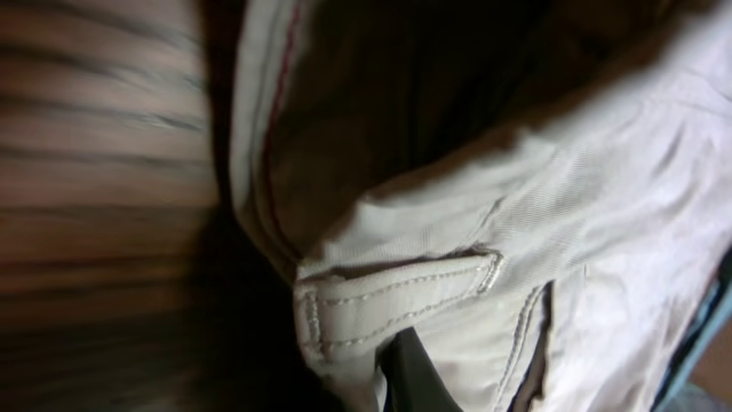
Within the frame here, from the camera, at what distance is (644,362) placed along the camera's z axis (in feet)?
0.988

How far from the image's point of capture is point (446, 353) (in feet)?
0.452

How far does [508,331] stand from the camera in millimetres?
165

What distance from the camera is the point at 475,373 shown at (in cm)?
15.6

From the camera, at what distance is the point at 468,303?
0.456ft

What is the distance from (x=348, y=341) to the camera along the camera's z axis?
0.260 ft

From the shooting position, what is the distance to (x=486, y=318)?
0.496 ft
